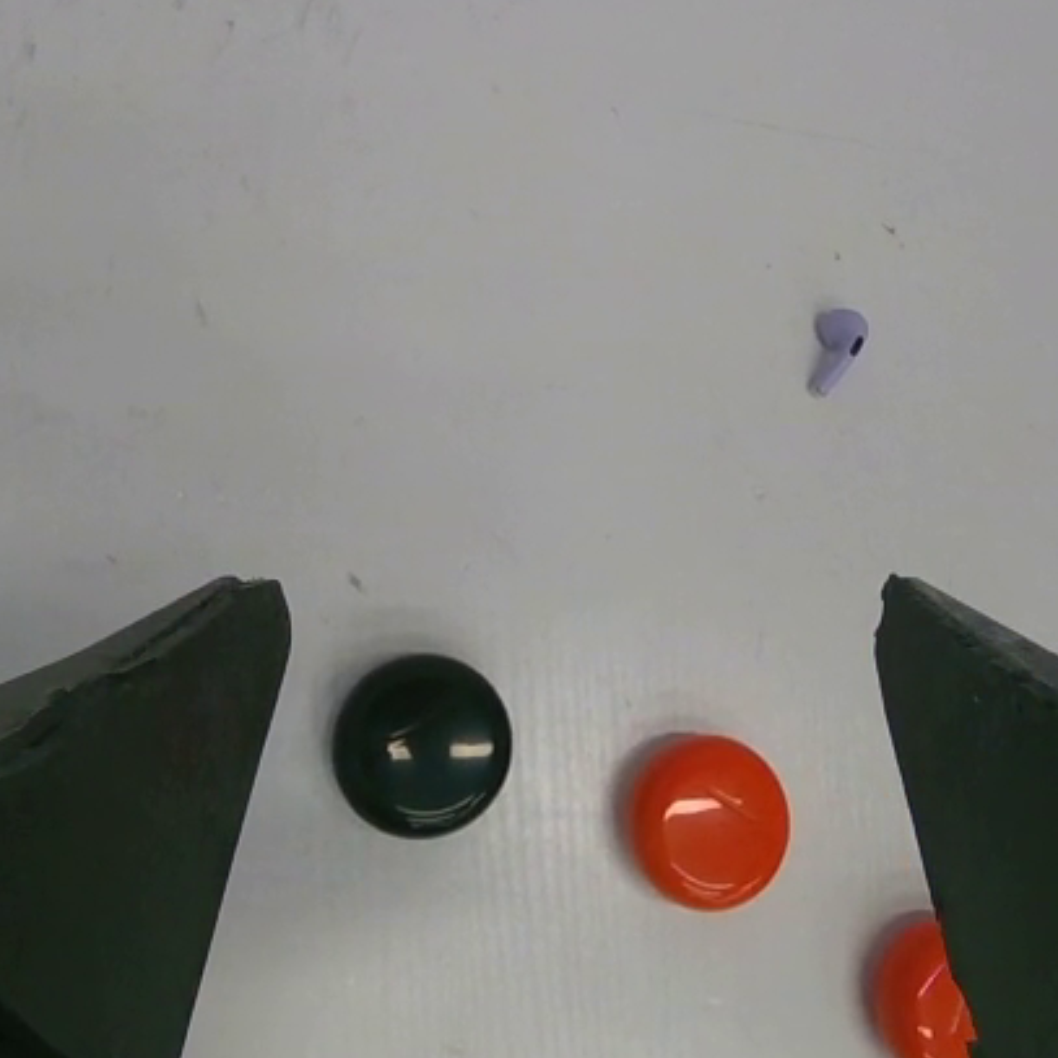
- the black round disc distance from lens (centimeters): 27.1
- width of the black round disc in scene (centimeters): 4.7
